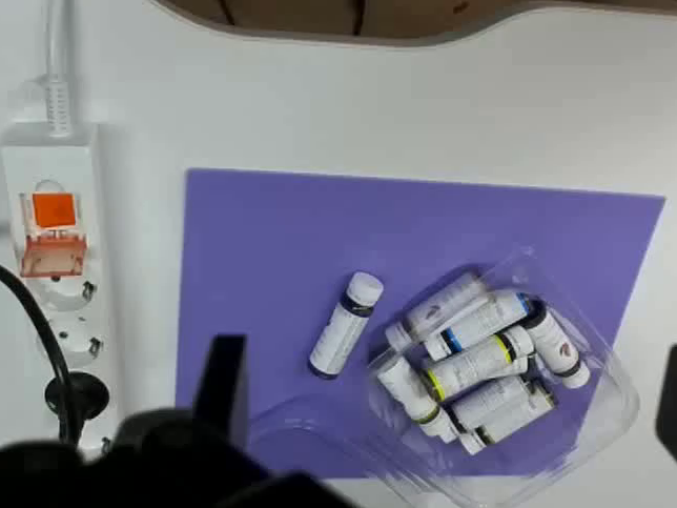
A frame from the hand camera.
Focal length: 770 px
Looking at this photo, what's the depth of the surface at (665, 359)? Reply in plain English.
Answer:
The camera is separated from the surface at (665, 359) by 24.1 inches.
For the log: distance between the lid seen at (322, 428) and the surface at (357, 320)? Reply in plain English.
Answer:
The distance separating the lid seen at (322, 428) and the surface at (357, 320) is roughly 4.7 inches.
How far away does the surface at (588, 434) sit from the point where this was shot? Reply in plain English.
Answer:
The photo places the surface at (588, 434) at a depth of 25.0 inches.
distance from camera to the lid seen at (322, 428)? Reply in plain English.
Answer:
The range from the camera to the lid seen at (322, 428) is 23.0 inches.
I'm trying to figure out if the surface at (413, 9) or the surface at (521, 44) is closer to the camera. Which? Reply in plain English.
Answer:
Comparing the surface at (413, 9) with the surface at (521, 44), the nearer to the camera is the surface at (521, 44).
Verify: the surface at (651, 115) has smaller depth from the camera than the surface at (336, 439). Reply YES or NO.
Answer:
YES
